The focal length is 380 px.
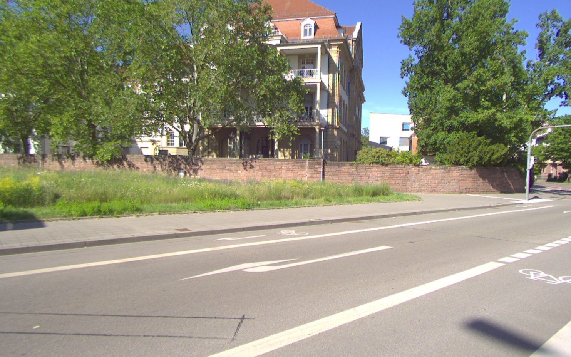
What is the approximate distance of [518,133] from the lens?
32.3m

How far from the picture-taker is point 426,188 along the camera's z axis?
30.9 meters

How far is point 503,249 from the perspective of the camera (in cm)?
817

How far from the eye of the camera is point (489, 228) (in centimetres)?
1165

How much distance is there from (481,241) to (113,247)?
8.43 metres

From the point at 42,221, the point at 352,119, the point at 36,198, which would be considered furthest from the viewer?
the point at 352,119

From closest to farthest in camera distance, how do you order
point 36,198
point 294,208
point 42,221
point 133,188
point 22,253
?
1. point 22,253
2. point 42,221
3. point 36,198
4. point 133,188
5. point 294,208

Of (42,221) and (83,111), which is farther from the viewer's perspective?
(83,111)

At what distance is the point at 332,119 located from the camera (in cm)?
4217

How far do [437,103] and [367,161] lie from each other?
14420mm

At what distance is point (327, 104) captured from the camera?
42384 millimetres

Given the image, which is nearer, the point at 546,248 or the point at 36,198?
the point at 546,248

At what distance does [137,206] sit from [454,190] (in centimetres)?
2705

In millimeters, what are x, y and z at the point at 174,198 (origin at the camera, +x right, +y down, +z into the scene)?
(-4138, 720, 14283)

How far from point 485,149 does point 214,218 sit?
26842 millimetres

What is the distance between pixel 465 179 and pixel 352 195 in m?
16.4

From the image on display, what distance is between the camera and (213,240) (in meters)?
8.96

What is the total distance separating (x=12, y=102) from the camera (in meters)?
37.5

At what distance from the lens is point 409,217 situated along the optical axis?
48.0 ft

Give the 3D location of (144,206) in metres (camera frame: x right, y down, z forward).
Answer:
(-4.58, 0.88, 12.38)

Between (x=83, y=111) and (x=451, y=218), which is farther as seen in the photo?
(x=83, y=111)

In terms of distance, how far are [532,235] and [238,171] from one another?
77.5ft

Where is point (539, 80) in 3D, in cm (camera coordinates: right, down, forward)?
(2276, -845, 3433)
